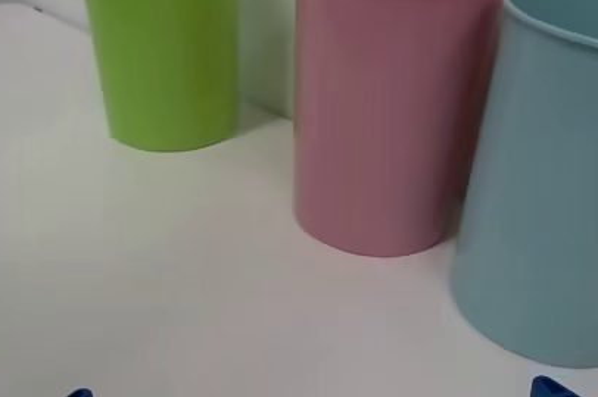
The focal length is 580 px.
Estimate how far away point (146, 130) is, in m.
0.61
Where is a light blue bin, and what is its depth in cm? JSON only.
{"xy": [588, 175], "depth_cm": 31.2}
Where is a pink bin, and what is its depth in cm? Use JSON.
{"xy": [388, 93], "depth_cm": 40.6}
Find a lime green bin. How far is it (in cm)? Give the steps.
Pixel: (159, 22)
Edges: (90, 27), (237, 27)
Apparent size = 237 - 90 = 147 px
Physical size: about 14.7 cm
Depth = focal length * physical size / apparent size = 580 * 14.7 / 147 = 58.0 cm
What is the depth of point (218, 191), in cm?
56.4
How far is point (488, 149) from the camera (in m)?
0.36
